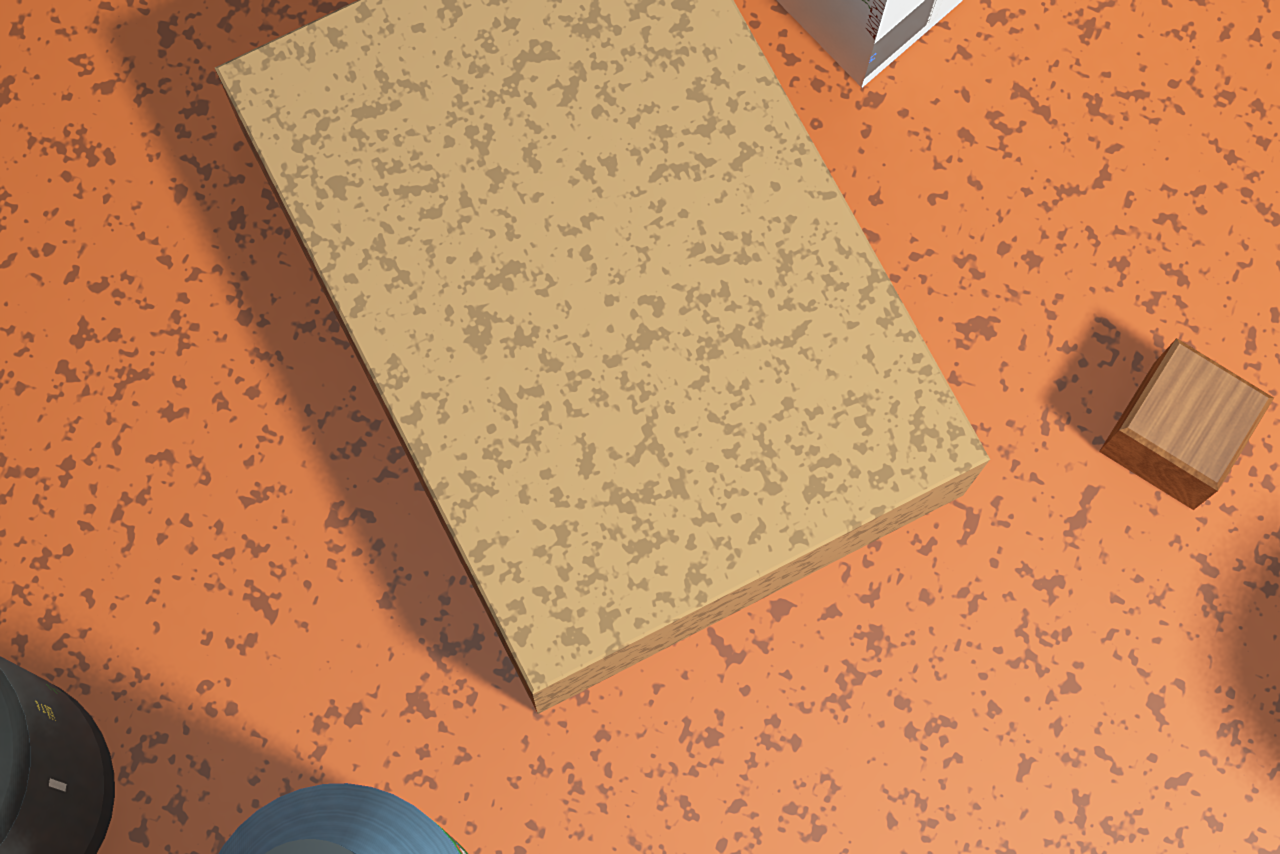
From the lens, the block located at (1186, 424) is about 64.1 centimeters away.
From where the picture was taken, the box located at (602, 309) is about 62.5 centimeters away.
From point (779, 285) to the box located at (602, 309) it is 4.6 centimeters.
